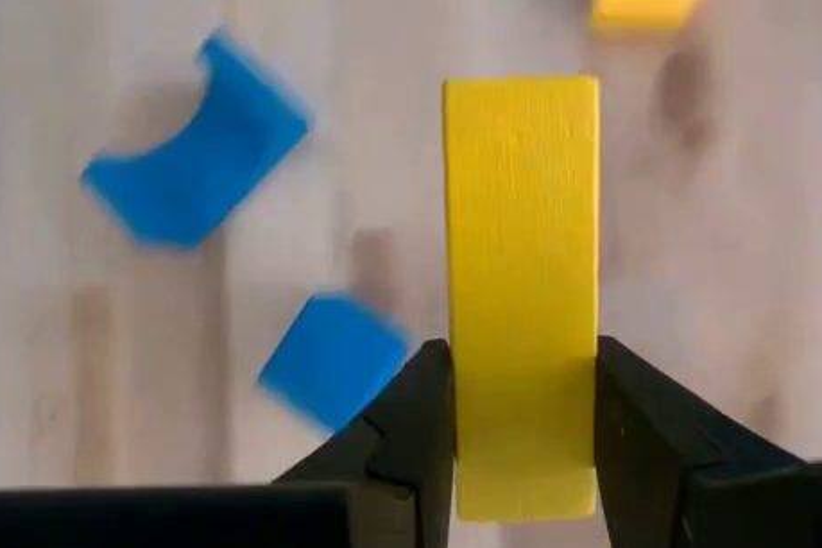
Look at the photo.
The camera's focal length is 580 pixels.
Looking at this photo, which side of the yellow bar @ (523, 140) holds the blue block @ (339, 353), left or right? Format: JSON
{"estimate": "left"}

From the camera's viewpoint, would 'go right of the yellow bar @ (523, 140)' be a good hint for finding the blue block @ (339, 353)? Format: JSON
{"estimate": "no"}

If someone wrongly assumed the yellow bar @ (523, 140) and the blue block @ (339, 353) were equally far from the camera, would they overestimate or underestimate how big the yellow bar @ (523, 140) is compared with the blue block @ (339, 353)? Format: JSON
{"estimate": "overestimate"}

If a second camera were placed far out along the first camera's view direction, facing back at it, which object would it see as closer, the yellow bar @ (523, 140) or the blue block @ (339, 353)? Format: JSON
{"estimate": "the blue block"}

